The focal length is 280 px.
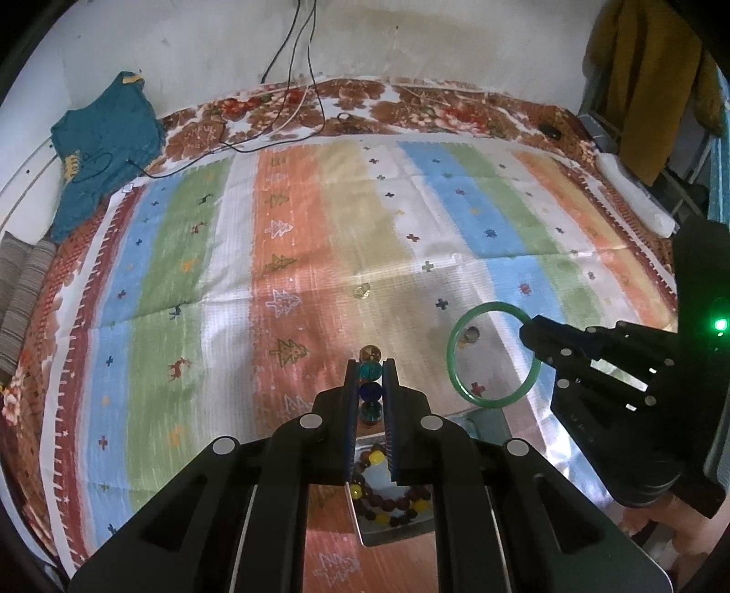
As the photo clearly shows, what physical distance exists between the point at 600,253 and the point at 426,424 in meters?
0.616

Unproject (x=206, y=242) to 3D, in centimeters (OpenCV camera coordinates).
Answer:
(-25.0, -8.9, 37.1)

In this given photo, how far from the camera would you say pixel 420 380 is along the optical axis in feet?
0.942

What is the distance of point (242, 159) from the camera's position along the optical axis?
1.643 ft

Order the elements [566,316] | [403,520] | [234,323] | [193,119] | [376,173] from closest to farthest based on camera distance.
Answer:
[403,520] < [234,323] < [566,316] < [376,173] < [193,119]

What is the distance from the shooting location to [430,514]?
7.94 inches

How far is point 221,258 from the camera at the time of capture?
14.02 inches

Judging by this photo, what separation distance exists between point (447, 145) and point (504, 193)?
0.207m

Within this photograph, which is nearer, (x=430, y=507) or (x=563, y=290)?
(x=430, y=507)

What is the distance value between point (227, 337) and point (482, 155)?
674 mm

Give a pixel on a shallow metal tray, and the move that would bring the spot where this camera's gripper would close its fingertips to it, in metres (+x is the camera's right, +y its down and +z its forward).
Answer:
[393, 511], offset (0.022, 0.158, 0.073)

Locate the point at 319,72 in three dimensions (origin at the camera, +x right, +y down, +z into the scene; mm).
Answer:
(-164, -737, 675)

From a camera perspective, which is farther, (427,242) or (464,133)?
(464,133)

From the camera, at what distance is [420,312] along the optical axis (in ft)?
1.094

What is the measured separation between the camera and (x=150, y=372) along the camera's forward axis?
0.253m

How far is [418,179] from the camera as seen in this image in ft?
1.620

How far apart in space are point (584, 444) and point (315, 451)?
0.104 m

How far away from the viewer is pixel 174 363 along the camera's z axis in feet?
0.870
